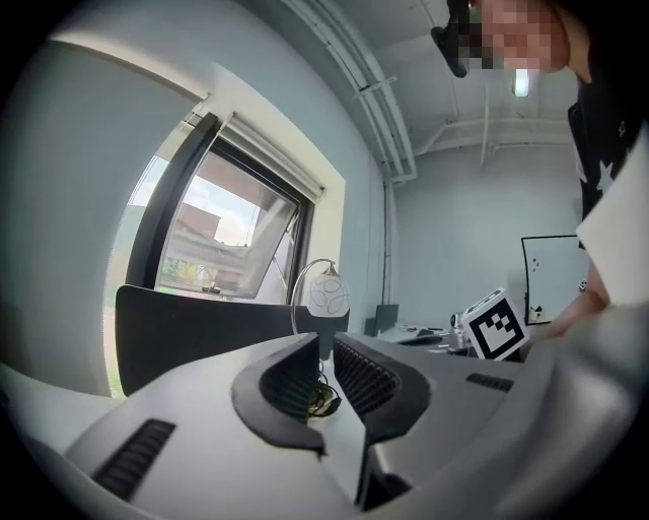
Input: Which has the larger depth value, point (429, 252) or point (209, 325)?
(a) point (429, 252) (b) point (209, 325)
Output: (a) point (429, 252)
Input: depth check: point (233, 321) beyond point (239, 207)?
(a) No (b) Yes
Output: (a) No
Input: Where along the depth axis is point (316, 267), counting from the camera?
(a) 16.5 inches (b) 23.9 inches (c) 34.5 inches
Output: (c) 34.5 inches
Input: how much further is point (408, 177) than point (249, 130) from the cam
(a) 10.5 inches (b) 47.9 inches (c) 102.5 inches (d) 22.4 inches
Output: (b) 47.9 inches
Input: So how far is point (408, 177) from point (249, 130)?
(a) 51.4 inches (b) 78.1 inches
Output: (b) 78.1 inches
